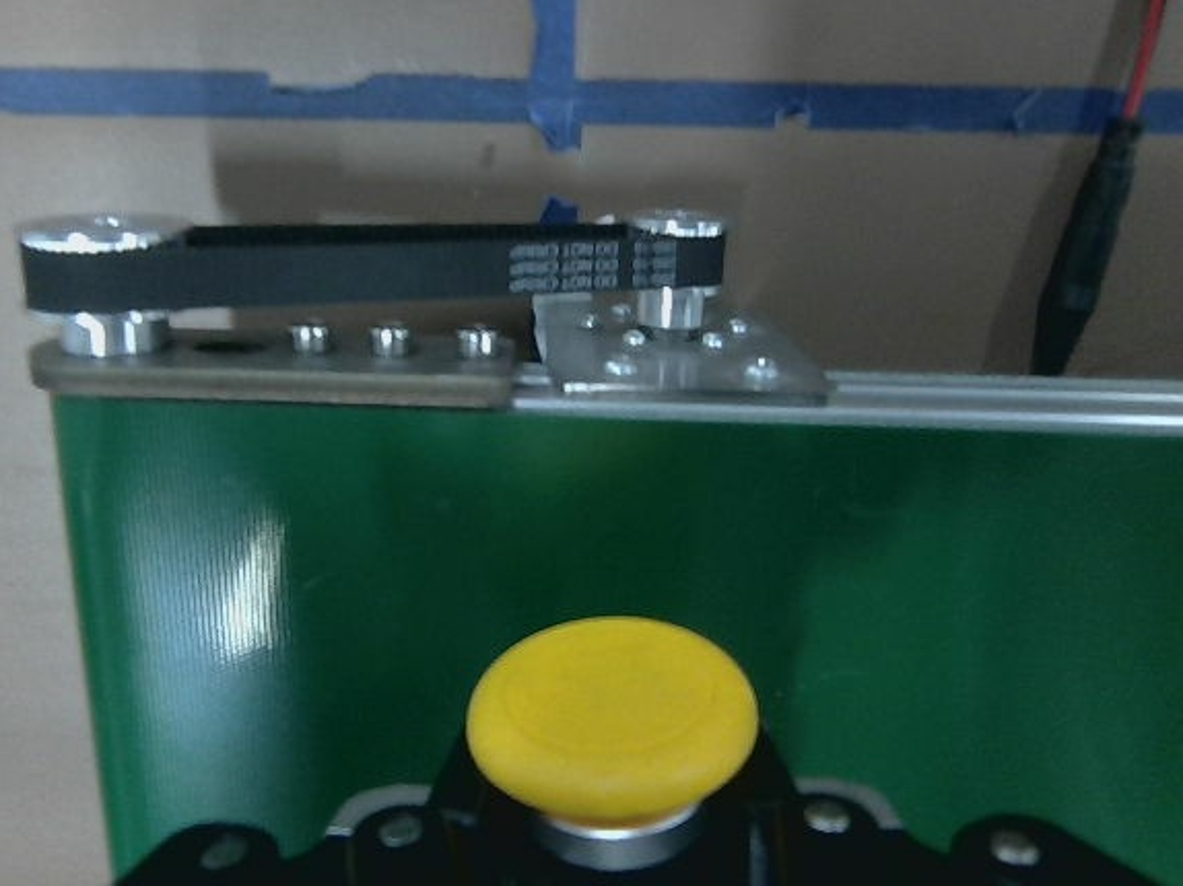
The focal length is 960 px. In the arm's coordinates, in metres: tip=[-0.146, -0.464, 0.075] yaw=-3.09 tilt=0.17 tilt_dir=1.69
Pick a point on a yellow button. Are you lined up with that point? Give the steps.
Yellow button: pixel (609, 711)
Going straight down, the gripper lands at: (575, 524)
Gap right in the picture ≈ -0.002 m
Gap up in the picture ≈ 0.026 m, ignoring height (the point only appears below the landing spot because of the viewpoint)
Picture right, in the arm's axes = (cos(yaw), sin(yaw)) = (cos(-3.09), sin(-3.09)) = (-0.999, -0.052)
Picture up, in the arm's axes = (-sin(yaw), cos(yaw)) = (0.052, -0.999)
Move = gap right × picture right + gap up × picture up = -0.002 × (-0.999, -0.052) + 0.026 × (0.052, -0.999) = (0.003, -0.026) m
New position = tip + move = (-0.146, -0.464) + (0.003, -0.026) = (-0.143, -0.490) m
Length of the move = √(0.003² + (-0.026)²) = 0.026 m
Lined up (within 0.02 m)? 0.026 ≥ 0.02, so no
